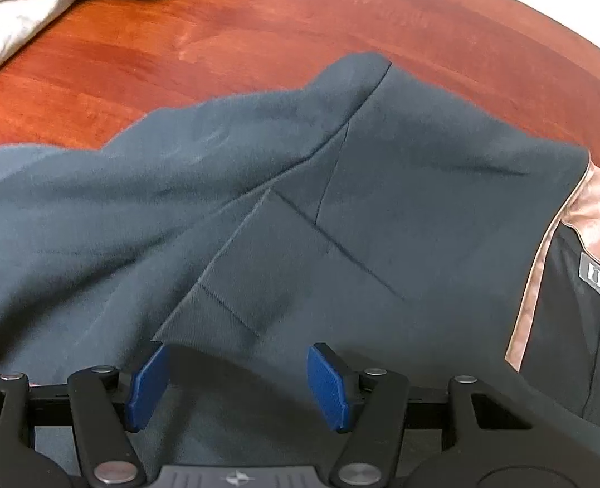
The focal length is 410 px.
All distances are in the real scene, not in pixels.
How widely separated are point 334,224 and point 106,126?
0.562ft

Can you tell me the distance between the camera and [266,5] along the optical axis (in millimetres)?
334

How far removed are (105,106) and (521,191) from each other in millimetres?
278

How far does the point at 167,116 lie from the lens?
203mm

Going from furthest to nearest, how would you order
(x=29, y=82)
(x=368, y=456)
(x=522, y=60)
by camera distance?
(x=522, y=60), (x=29, y=82), (x=368, y=456)

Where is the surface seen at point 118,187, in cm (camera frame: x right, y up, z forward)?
(-8.5, 2.7, 18.2)

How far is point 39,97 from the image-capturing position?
26.3cm

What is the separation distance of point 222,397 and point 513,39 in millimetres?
430

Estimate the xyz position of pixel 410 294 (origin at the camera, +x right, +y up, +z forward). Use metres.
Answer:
(0.053, -0.023, 0.192)

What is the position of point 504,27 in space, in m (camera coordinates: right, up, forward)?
(0.233, 0.232, 0.370)

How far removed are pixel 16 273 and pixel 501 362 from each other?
245mm

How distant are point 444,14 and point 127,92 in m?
0.317

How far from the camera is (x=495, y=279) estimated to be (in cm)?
20.6

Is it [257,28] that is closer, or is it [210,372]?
[210,372]

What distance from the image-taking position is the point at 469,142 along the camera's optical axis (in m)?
0.201

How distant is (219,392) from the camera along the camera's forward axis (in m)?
0.171

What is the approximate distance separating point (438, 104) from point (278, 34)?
17.9cm

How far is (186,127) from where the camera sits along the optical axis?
7.70 inches

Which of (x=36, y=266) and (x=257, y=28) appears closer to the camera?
(x=36, y=266)

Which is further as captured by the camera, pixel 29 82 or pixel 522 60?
pixel 522 60

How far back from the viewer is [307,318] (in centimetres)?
18.7

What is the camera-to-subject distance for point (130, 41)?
29.9cm

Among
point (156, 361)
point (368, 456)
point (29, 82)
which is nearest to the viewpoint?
point (368, 456)
